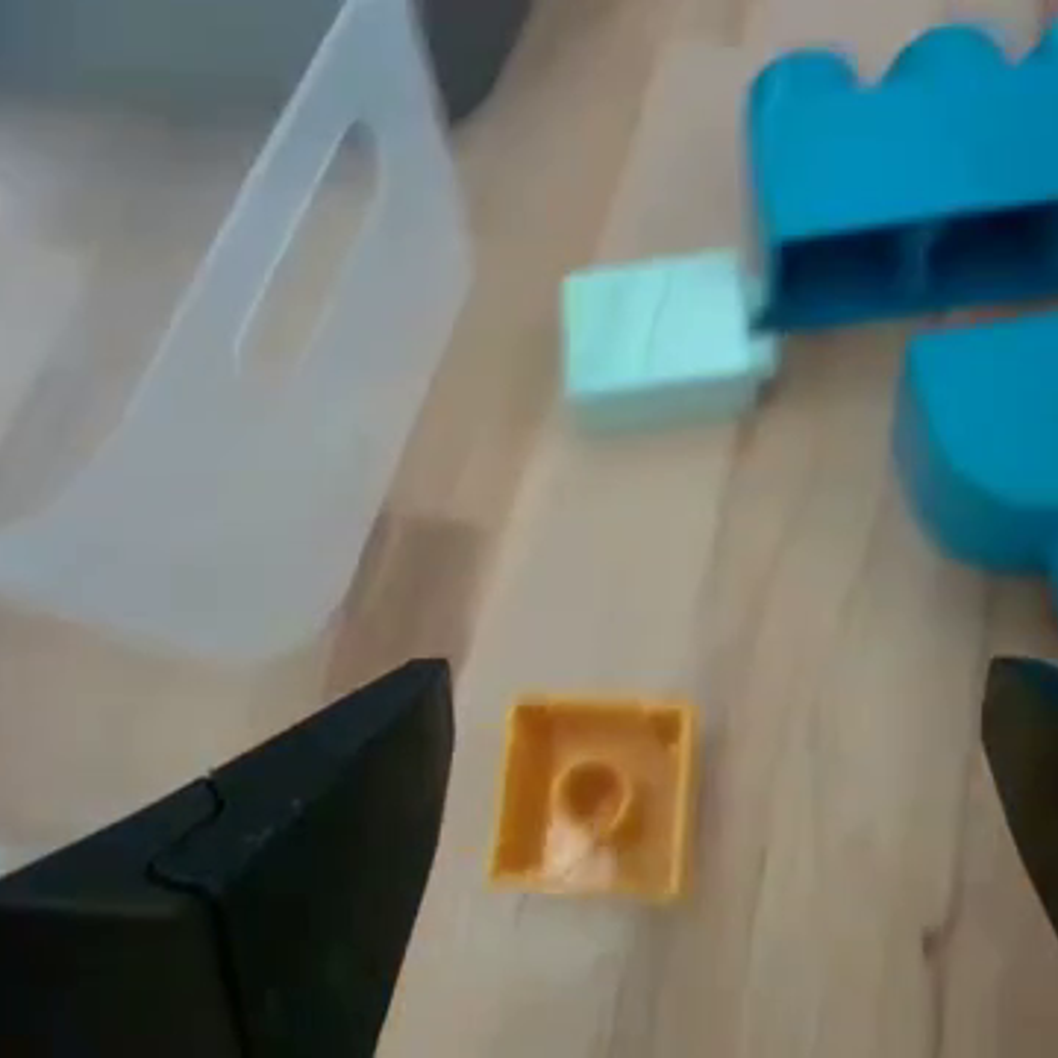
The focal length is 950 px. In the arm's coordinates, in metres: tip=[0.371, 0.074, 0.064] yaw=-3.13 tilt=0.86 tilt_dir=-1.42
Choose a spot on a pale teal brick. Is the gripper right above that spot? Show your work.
Pale teal brick: pixel (665, 330)
Going straight down, the gripper lands at: (769, 832)
Offset right in the picture ≈ -0.015 m
Offset up in the picture ≈ 0.098 m
Picture right, in the arm's axes = (cos(yaw), sin(yaw)) = (cos(-3.13), sin(-3.13)) = (-1.000, -0.012)
Picture up, in the arm's axes = (-sin(yaw), cos(yaw)) = (0.012, -1.000)
Move = offset right × picture right + offset up × picture up = -0.015 × (-1.000, -0.012) + 0.098 × (0.012, -1.000) = (0.016, -0.098) m
Goal = tip + move = (0.371, 0.074) + (0.016, -0.098) = (0.387, -0.024) m
Distance to move = √(0.016² + (-0.098)²) = 0.099 m
Lined up (within 0.02 m)? 0.099 ≥ 0.02, so no
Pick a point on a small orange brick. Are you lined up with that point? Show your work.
Small orange brick: pixel (592, 789)
Going straight down, the gripper lands at: (769, 832)
Offset right in the picture ≈ -0.029 m
Offset up in the picture ≈ 0.004 m
Picture right, in the arm's axes = (cos(yaw), sin(yaw)) = (cos(-3.13), sin(-3.13)) = (-1.000, -0.012)
Picture up, in the arm's axes = (-sin(yaw), cos(yaw)) = (0.012, -1.000)
Move = offset right × picture right + offset up × picture up = -0.029 × (-1.000, -0.012) + 0.004 × (0.012, -1.000) = (0.029, -0.004) m
Goal = tip + move = (0.371, 0.074) + (0.029, -0.004) = (0.400, 0.070) m
Distance to move = √(0.029² + (-0.004)²) = 0.029 m
Lined up (within 0.02 m)? 0.029 ≥ 0.02, so no
